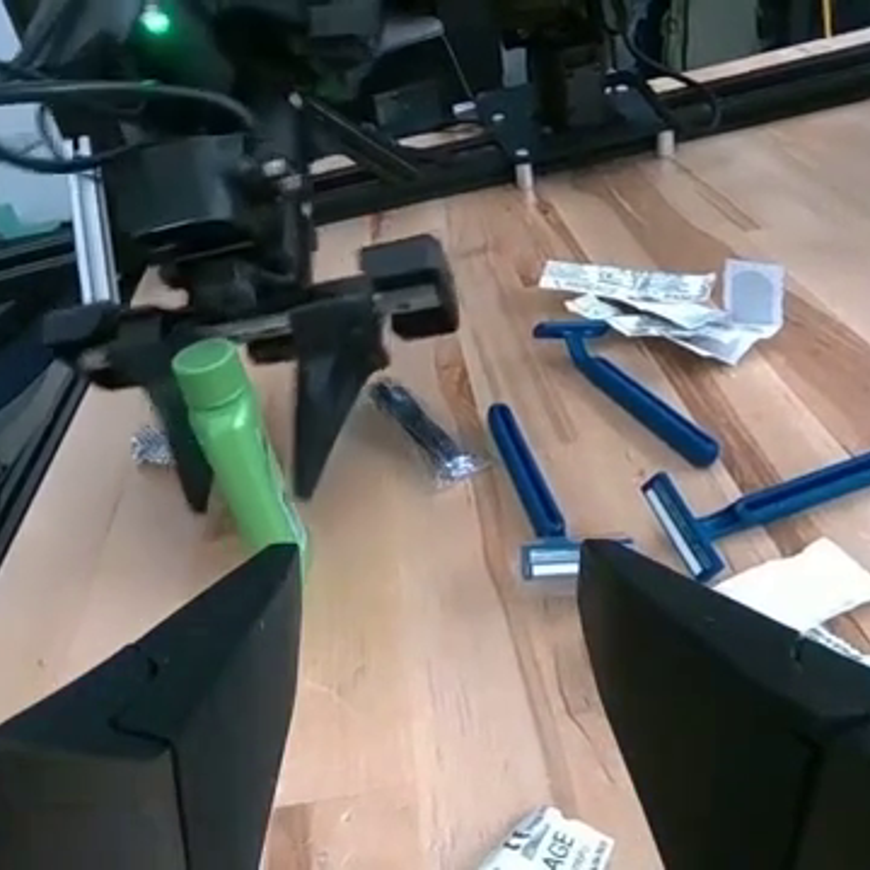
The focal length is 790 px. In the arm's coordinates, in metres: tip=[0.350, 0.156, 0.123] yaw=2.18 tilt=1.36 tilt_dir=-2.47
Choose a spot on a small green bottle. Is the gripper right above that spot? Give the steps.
Small green bottle: pixel (209, 370)
Going straight down, the gripper lands: below the picture
Gap right in the picture ≈ -0.076 m
Gap up in the picture ≈ 0.141 m
Picture right, in the arm's axes = (cos(yaw), sin(yaw)) = (cos(2.18), sin(2.18)) = (-0.572, 0.820)
Picture up, in the arm's axes = (-sin(yaw), cos(yaw)) = (-0.820, -0.572)
Move = gap right · picture right + gap up · picture up = -0.076 · (-0.572, 0.820) + 0.141 · (-0.820, -0.572) = (-0.072, -0.143) m
Goal = tip + move = (0.350, 0.156) + (-0.072, -0.143) = (0.278, 0.013) m
Length of the move = √((-0.072)² + (-0.143)²) = 0.160 m
Lined up (within 0.02 m)? 0.160 ≥ 0.02, so no
